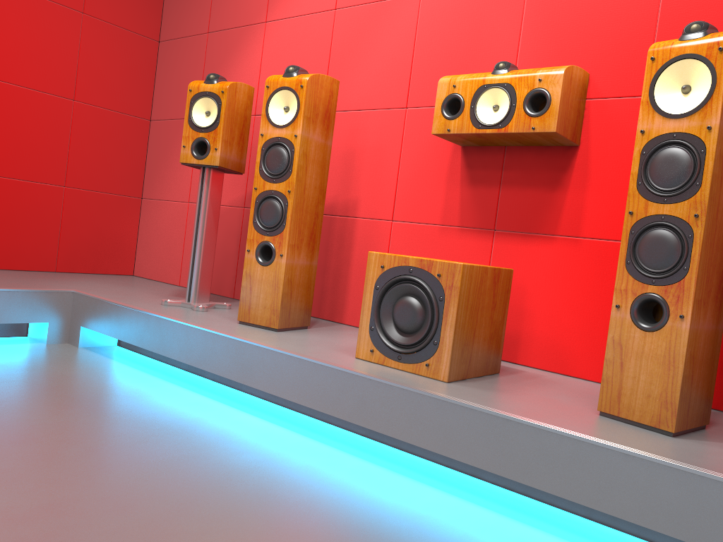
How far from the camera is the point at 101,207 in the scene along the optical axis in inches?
150

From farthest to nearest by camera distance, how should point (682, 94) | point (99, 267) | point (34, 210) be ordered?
1. point (99, 267)
2. point (34, 210)
3. point (682, 94)

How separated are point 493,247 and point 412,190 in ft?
1.53

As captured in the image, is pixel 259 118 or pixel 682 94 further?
pixel 259 118

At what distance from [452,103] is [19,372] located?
1912 mm

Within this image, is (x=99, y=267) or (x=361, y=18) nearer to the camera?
(x=361, y=18)

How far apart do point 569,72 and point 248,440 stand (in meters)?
1.59

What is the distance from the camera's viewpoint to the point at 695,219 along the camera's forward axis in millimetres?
1537

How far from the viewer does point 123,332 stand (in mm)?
2642

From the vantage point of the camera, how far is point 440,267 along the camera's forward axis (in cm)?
190

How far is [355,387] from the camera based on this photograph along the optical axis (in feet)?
6.09

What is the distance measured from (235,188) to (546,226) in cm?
180

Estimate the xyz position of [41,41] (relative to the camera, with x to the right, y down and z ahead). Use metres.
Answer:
(-1.76, -1.26, 3.44)

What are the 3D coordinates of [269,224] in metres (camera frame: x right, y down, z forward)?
(-0.36, -0.18, 2.46)

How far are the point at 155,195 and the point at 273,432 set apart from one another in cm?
239

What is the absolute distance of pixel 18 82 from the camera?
11.1ft

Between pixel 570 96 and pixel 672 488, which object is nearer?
pixel 672 488

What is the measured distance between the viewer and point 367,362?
2.04 m

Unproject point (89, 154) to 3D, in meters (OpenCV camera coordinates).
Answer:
(-1.62, -0.69, 3.72)

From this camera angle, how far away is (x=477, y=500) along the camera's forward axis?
1644 mm

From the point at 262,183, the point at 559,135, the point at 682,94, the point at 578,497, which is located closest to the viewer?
the point at 578,497

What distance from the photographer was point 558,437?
1470 mm

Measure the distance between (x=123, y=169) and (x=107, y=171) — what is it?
4.1 inches
